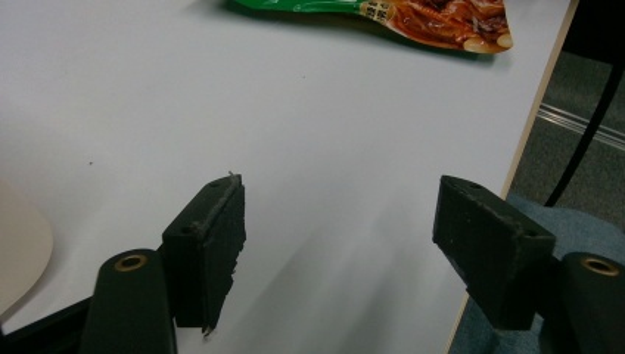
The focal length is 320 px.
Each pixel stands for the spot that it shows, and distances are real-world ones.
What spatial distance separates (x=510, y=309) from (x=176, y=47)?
0.23 metres

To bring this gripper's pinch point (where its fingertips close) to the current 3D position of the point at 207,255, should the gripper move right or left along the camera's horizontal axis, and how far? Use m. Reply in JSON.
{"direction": "left", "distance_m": 0.032}

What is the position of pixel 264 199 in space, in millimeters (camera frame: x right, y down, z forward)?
(-22, 10, 147)

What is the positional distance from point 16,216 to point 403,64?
0.22m

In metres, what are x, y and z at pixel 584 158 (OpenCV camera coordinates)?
(0.868, -0.060, 1.014)

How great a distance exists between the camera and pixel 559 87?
3.975 ft

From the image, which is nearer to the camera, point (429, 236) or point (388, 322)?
point (388, 322)

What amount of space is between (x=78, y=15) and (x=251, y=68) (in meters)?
0.15

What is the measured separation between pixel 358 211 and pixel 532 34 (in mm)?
216

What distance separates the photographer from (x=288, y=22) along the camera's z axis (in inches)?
9.46

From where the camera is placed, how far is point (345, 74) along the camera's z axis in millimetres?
205

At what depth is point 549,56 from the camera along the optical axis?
22.5 centimetres

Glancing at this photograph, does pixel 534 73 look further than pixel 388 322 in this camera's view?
Yes

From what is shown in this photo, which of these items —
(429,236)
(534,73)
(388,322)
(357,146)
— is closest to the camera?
(388,322)

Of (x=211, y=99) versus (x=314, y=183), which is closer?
(x=314, y=183)

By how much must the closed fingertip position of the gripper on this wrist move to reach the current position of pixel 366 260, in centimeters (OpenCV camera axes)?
(1.3, 2.7, 1.8)

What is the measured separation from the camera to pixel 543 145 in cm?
103.6

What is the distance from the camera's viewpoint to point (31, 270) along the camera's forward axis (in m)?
0.12

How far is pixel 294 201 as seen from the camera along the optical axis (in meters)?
0.15

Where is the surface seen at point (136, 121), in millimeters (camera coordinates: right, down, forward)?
(-97, -30, 174)

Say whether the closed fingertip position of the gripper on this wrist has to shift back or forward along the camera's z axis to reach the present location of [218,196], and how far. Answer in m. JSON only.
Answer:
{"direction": "back", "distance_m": 0.031}

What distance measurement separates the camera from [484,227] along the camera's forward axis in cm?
7.7

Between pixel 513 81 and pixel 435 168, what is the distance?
0.10m

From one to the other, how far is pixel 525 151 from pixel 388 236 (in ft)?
3.61

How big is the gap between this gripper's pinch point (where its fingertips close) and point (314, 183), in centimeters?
4.2

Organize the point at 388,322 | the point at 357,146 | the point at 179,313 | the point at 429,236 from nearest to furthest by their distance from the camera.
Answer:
the point at 179,313
the point at 388,322
the point at 429,236
the point at 357,146

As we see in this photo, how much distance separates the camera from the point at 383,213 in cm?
14.6
